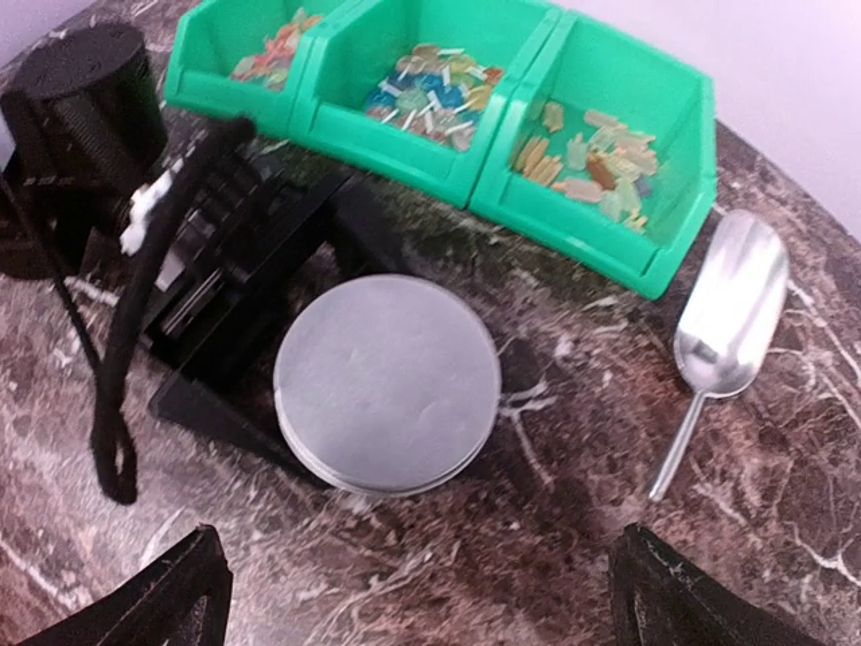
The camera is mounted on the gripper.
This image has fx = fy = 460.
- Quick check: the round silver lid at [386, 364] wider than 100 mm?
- No
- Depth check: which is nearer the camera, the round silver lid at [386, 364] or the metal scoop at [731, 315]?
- The round silver lid is in front.
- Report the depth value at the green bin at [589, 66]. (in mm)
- The green bin at [589, 66] sits about 296 mm away.
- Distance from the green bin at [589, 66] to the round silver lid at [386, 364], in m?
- Around 0.284 m.
